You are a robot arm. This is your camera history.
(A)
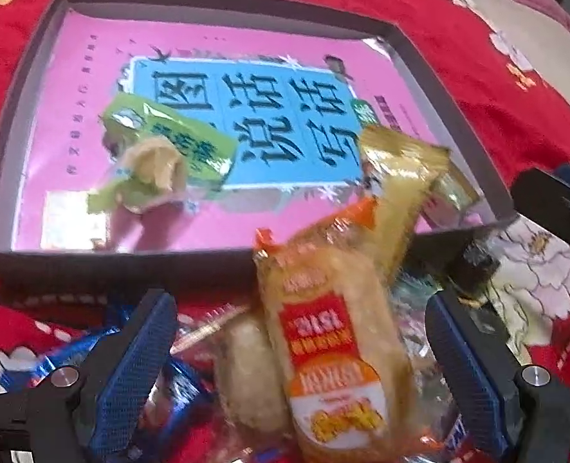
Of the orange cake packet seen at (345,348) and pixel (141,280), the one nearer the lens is the orange cake packet seen at (345,348).
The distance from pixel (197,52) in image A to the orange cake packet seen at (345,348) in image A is 23.8 centimetres.
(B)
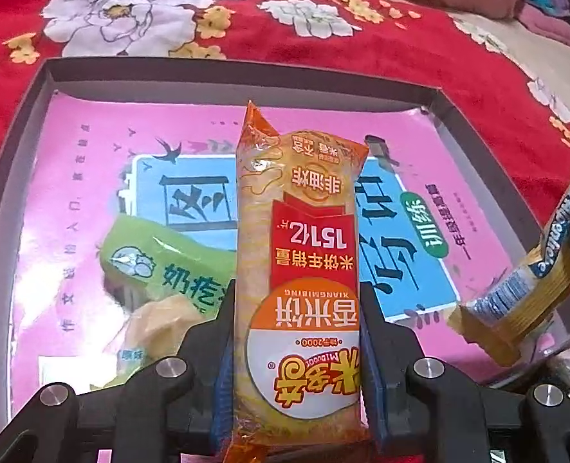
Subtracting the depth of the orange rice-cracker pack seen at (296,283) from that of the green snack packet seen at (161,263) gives 6.7 centimetres.
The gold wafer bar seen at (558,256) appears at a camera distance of 13.2 centimetres.
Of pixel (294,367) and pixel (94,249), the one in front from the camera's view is pixel (294,367).
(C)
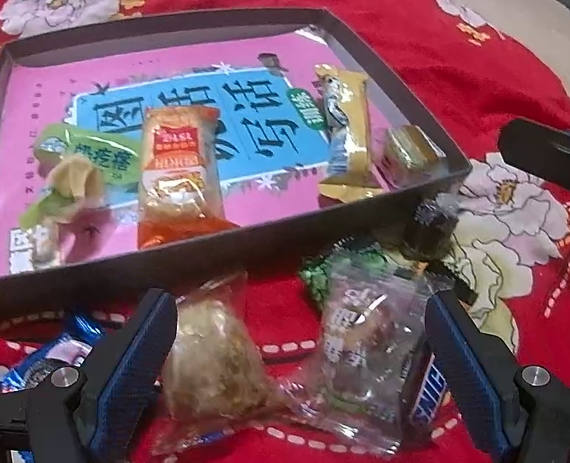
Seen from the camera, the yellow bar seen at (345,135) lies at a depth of 23.7 centimetres.
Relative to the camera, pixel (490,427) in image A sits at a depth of 6.9 centimetres.
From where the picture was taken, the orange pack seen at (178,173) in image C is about 19.9 centimetres away.
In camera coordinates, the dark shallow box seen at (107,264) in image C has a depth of 16.2 centimetres.
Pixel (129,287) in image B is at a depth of 15.7 centimetres.
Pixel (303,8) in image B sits 37.1 centimetres from the camera.
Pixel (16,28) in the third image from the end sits 22.2 centimetres from the camera.
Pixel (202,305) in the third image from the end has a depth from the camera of 17.3 centimetres.
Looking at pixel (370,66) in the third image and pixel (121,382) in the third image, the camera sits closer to pixel (121,382) in the third image.
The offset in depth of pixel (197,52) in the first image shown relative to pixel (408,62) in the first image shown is -5.9 centimetres.
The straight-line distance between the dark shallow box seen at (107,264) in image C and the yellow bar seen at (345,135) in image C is 15.6 centimetres.
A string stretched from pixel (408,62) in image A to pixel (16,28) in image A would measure 34.0 centimetres.
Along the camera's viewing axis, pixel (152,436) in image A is 12.5 centimetres out.
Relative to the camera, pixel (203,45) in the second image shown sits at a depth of 30.3 centimetres.
